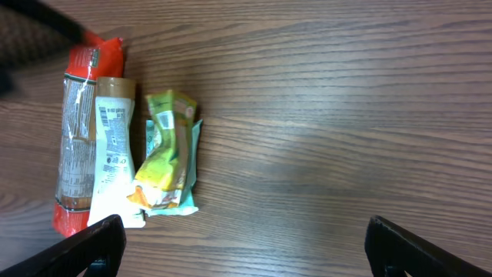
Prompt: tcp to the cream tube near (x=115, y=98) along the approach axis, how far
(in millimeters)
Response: Approximately 236 millimeters

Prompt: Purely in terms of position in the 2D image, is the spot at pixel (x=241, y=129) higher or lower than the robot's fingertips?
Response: Higher

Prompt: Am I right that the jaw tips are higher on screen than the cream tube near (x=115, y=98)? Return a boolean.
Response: False

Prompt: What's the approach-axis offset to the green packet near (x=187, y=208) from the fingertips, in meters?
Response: Approximately 0.193 meters

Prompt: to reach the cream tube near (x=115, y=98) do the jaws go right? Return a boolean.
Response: False

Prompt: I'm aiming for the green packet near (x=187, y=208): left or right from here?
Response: Left

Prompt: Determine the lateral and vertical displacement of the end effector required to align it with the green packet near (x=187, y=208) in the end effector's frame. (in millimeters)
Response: Left: 77 millimeters / down: 154 millimeters

